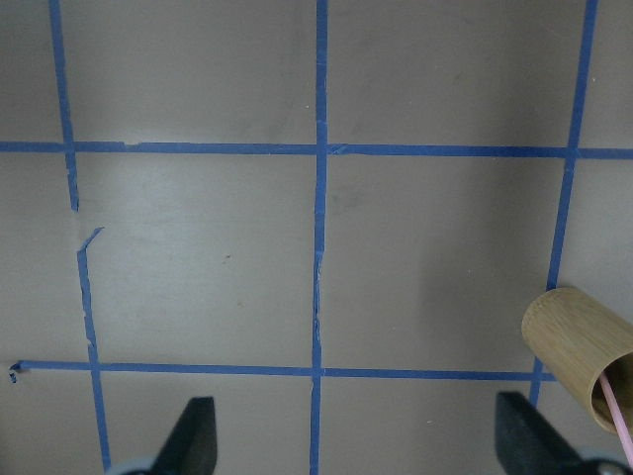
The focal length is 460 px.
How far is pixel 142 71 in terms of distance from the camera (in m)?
0.426

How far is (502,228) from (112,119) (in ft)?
1.289

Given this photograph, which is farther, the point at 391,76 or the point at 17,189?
the point at 17,189

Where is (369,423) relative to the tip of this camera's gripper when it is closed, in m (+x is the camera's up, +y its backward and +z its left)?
(-0.150, -0.356, -0.045)

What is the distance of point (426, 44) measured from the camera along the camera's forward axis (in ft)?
1.357

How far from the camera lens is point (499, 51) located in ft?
1.358

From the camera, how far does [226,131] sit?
17.23 inches

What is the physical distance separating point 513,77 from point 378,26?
132 mm

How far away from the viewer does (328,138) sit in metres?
0.437

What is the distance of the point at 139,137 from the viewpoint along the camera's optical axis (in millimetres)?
441

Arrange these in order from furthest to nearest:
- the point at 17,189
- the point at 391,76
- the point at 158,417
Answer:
1. the point at 158,417
2. the point at 17,189
3. the point at 391,76

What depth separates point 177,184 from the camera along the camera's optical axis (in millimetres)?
452

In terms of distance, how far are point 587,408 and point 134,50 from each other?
49.4cm

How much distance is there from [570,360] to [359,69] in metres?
0.314

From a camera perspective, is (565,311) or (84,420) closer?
(565,311)

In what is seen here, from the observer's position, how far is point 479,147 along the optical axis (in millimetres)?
436

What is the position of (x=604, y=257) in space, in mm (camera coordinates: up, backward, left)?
(-20, -461, -287)

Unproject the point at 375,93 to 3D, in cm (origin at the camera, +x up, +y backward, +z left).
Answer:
(13.3, -42.6, -5.2)

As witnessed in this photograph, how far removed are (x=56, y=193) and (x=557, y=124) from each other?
48.8 cm

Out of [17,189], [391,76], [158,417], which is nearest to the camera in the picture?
[391,76]

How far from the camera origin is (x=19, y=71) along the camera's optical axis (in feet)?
1.404

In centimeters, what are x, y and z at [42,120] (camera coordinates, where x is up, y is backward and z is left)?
(11.2, -43.9, 26.5)

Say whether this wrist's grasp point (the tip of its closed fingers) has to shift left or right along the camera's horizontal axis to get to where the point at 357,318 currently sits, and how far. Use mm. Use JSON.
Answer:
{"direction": "right", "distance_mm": 29}

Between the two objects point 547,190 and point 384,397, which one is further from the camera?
point 384,397

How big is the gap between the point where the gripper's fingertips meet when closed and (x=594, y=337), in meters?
0.310

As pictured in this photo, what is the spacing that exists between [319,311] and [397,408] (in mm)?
144

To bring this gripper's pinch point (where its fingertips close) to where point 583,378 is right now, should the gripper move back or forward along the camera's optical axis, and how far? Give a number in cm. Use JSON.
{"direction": "forward", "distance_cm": 20.8}
